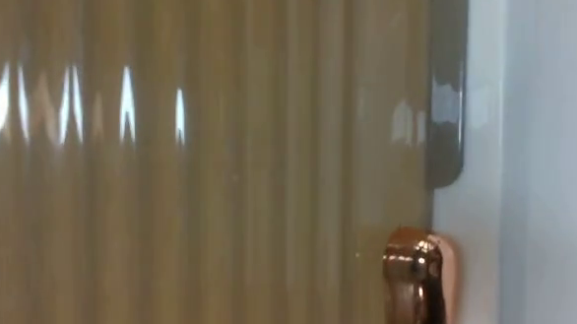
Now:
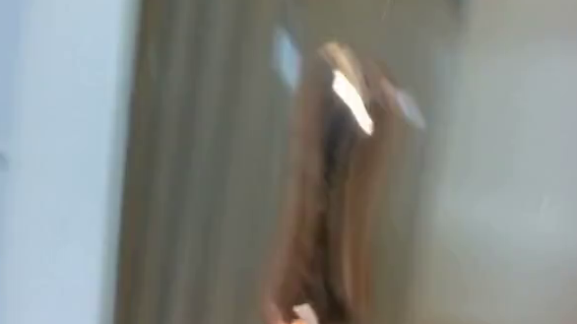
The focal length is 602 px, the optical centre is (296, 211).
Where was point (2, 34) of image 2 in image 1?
out of view
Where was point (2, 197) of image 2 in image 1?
out of view
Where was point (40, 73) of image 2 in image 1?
out of view
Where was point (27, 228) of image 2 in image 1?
out of view
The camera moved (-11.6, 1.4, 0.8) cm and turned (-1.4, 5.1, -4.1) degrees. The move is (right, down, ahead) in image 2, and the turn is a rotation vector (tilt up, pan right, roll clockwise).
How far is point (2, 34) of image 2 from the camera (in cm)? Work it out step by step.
Same point in image 1: out of view, so can't triangulate
Depth by eye ≈ 35.5 cm
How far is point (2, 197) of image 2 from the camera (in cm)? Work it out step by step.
Same point in image 1: out of view, so can't triangulate
Depth by eye ≈ 37.4 cm
